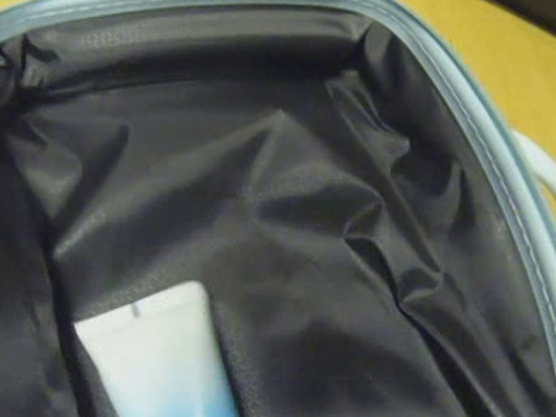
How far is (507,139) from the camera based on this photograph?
18.2 centimetres

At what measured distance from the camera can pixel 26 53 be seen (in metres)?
0.18

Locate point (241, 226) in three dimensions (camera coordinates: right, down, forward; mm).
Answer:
(-17, 10, 213)

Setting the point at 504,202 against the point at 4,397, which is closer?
the point at 4,397

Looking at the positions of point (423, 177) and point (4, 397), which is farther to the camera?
point (423, 177)

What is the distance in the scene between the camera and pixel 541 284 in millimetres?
162

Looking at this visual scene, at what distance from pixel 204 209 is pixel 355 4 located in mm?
142

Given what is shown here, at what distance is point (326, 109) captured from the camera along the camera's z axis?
0.814ft

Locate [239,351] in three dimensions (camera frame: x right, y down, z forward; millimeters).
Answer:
(-16, 69, 182)

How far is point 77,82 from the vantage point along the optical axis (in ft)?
0.68

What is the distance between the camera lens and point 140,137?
0.22 metres

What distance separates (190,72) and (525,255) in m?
0.19

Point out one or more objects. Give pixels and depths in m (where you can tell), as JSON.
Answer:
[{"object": "suitcase", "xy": [321, 215], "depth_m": 0.222}, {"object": "white-and-blue tube", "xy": [180, 416]}]

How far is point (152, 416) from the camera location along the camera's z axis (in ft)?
0.43

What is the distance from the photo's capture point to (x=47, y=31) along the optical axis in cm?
17.5

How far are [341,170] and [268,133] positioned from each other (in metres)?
0.04

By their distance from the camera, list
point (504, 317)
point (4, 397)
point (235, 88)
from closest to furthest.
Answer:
point (4, 397) < point (504, 317) < point (235, 88)

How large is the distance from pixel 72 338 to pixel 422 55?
22.2 cm
